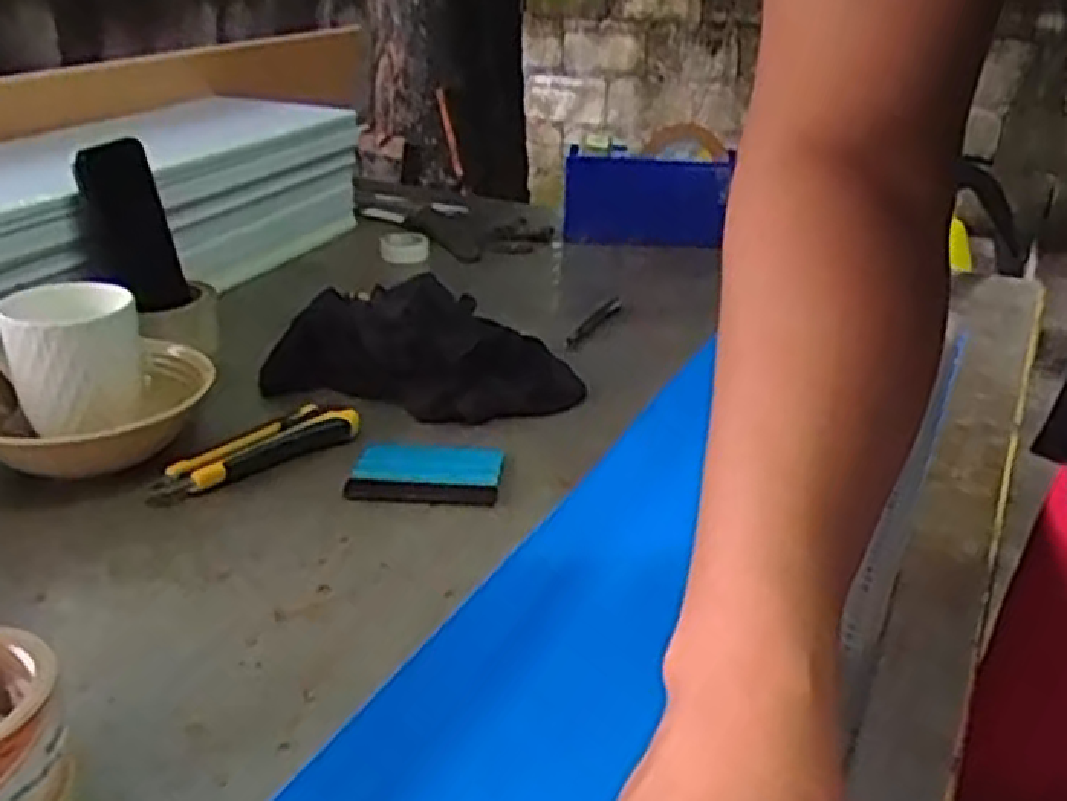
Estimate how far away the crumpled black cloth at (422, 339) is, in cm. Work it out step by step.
Edges: (277, 343), (587, 393)
Real size ≈ 25.1 cm
Size in pixels = sqrt((587 - 277)^2 + (393 - 343)^2) = 314 px
Focal length ≈ 1020 px
Depth = focal length * real size / size in pixels = 1020 * 25.1 / 314 = 81.5 cm
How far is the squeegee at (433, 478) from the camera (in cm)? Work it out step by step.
Edges: (350, 471), (502, 477)
Real size ≈ 10.0 cm
Size in pixels = sqrt((502 - 350)^2 + (477 - 471)^2) = 152 px
Depth = focal length * real size / size in pixels = 1020 * 10.0 / 152 = 67.1 cm
